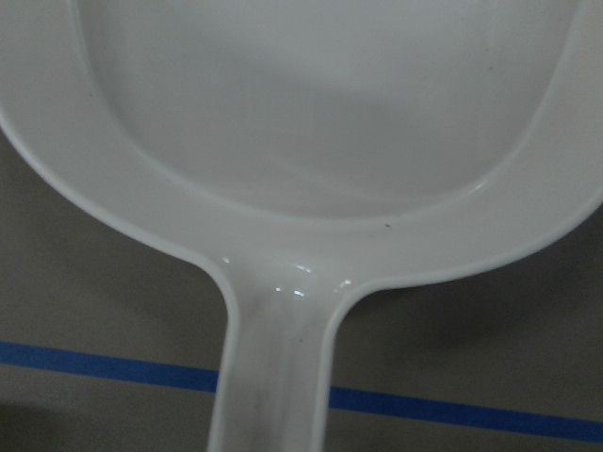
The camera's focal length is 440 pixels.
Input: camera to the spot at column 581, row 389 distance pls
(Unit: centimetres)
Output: approximately 19.7 cm
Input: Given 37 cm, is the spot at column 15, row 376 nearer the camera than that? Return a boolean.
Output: true
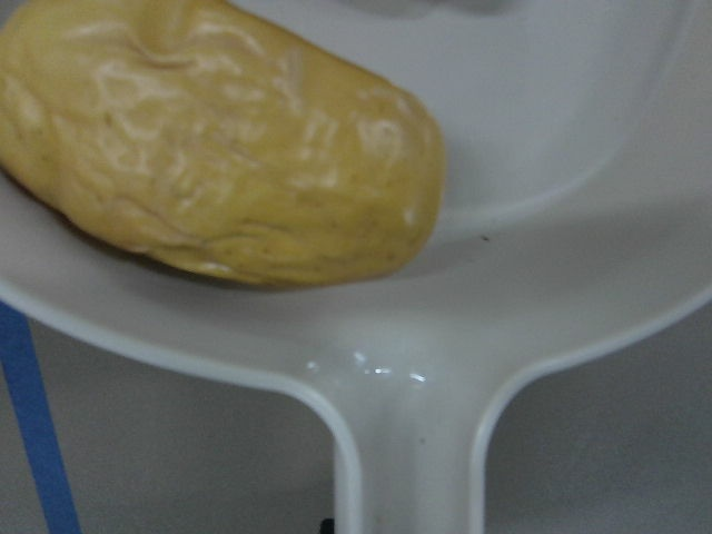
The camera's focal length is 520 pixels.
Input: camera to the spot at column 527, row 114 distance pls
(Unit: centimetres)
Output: approximately 15.8 cm
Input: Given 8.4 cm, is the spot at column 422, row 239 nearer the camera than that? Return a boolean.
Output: false
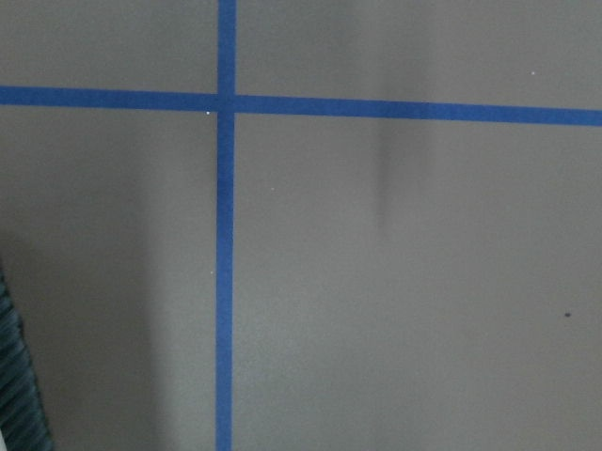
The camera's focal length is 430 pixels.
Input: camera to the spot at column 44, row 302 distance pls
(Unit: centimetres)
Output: approximately 25.5 cm
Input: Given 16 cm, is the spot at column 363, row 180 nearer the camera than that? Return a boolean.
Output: false
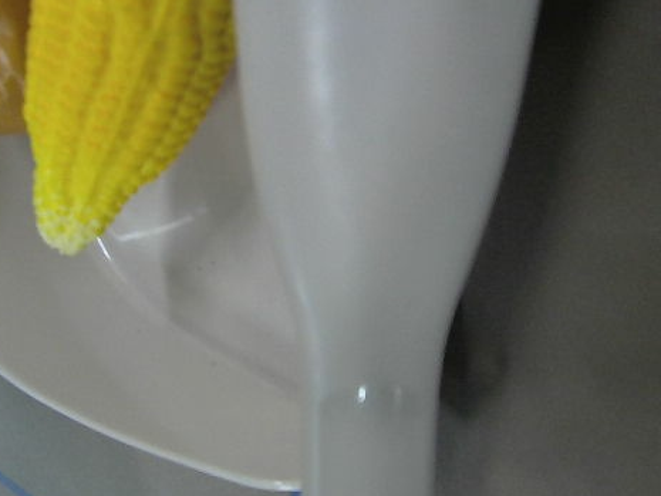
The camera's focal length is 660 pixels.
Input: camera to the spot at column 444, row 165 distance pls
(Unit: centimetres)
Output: approximately 9.4 cm
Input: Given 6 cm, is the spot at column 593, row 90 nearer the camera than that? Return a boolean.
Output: false
